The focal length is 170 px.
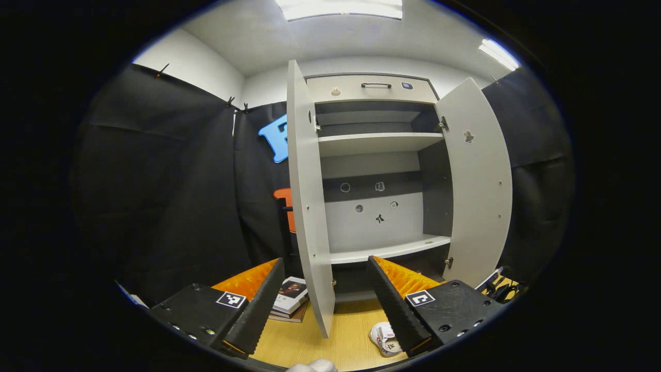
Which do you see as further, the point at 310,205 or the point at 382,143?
the point at 382,143

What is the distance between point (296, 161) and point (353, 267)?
0.687 meters

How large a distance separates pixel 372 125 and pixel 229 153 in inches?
33.59

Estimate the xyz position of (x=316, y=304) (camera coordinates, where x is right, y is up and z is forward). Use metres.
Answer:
(-0.023, -0.244, 0.232)

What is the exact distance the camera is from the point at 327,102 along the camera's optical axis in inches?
19.04

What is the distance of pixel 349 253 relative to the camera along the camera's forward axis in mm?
560

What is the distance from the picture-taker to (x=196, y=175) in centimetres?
65.3

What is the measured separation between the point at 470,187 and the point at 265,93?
184.9 cm

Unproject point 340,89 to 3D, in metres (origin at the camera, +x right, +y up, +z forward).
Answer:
(0.036, 0.386, 0.477)

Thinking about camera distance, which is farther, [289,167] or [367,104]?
[367,104]

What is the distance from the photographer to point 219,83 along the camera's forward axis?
39.44 inches

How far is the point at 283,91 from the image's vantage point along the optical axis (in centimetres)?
134.3

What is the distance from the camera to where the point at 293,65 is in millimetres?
237

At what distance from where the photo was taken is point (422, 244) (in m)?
0.510

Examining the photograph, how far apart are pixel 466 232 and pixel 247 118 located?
4.581ft

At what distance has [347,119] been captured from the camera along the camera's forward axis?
2.199ft

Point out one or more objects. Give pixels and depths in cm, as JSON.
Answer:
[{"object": "cabinet", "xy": [374, 171], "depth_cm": 74.3}]

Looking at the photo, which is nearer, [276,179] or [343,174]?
[343,174]
